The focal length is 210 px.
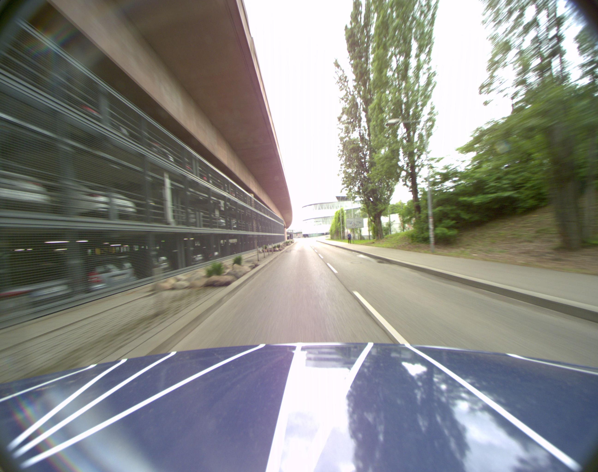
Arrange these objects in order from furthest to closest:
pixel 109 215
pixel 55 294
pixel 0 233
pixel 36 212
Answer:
pixel 109 215, pixel 55 294, pixel 36 212, pixel 0 233

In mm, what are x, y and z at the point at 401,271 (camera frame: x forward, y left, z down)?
(9279, -4459, 1463)

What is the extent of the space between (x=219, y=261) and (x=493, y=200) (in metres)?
17.4

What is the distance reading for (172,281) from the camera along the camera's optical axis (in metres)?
8.19

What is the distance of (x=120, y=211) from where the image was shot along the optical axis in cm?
639

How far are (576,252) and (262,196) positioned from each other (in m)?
31.2

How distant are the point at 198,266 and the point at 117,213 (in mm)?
4121

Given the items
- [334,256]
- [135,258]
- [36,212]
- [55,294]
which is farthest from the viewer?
[334,256]

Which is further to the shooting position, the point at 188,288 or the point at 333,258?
the point at 333,258

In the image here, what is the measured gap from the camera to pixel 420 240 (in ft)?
57.4

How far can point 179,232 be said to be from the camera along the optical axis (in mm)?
8896

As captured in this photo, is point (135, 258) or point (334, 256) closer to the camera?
point (135, 258)

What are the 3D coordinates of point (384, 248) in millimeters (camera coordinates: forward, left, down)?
(20638, -8274, 967)

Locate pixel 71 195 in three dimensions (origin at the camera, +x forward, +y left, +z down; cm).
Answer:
(505, 548, -104)

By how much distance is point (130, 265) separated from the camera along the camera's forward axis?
20.9 feet

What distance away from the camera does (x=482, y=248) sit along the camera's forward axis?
11.8 meters

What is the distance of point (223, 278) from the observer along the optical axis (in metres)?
7.57

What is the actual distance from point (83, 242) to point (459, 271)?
1149 cm

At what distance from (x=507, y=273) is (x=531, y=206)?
802 cm

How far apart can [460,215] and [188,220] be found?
17127 mm

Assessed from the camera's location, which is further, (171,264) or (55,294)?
(171,264)

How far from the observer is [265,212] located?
96.2 feet

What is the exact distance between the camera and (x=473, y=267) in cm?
836
